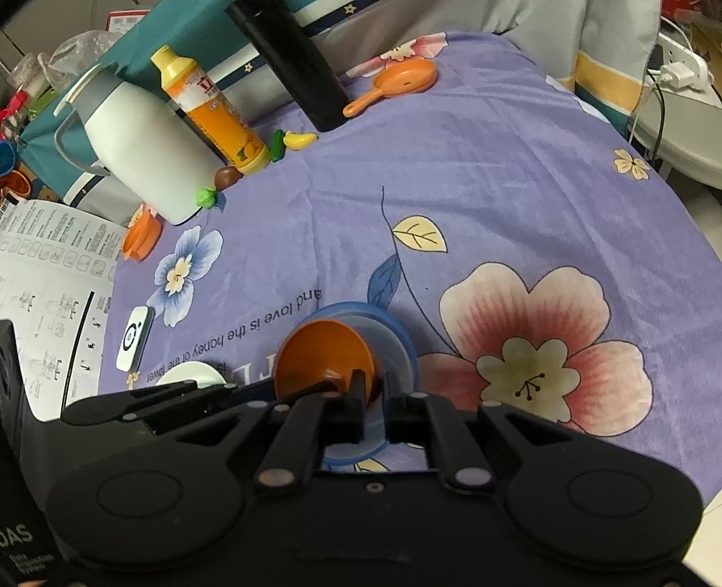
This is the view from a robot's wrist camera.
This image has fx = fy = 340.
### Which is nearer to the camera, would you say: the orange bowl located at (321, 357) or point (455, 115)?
the orange bowl located at (321, 357)

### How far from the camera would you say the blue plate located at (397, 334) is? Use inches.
roughly 7.2in

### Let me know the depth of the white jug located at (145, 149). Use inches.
roughly 14.7in

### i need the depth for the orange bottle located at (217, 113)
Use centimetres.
roughly 35.5cm

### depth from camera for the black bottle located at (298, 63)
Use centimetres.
roughly 33.4cm

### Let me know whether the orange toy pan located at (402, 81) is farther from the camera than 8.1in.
yes

